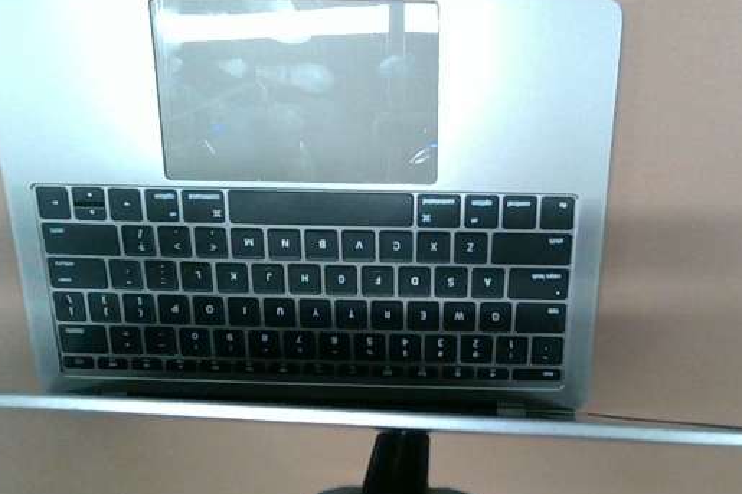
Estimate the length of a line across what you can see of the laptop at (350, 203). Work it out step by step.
True size ~ 30.4 cm
Edge pixels: (8, 199), (604, 207)
Apparent size = sqrt((604 - 8)**2 + (207 - 199)**2) = 596 px
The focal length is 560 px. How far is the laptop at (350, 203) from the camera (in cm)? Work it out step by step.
Depth = focal length * true size / apparent size = 560 * 30.4 / 596 = 28.6 cm
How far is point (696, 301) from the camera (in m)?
0.299
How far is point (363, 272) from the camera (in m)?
0.289
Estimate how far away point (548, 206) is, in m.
0.279
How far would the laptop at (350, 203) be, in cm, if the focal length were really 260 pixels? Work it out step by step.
Depth = focal length * true size / apparent size = 260 * 30.4 / 596 = 13.3 cm
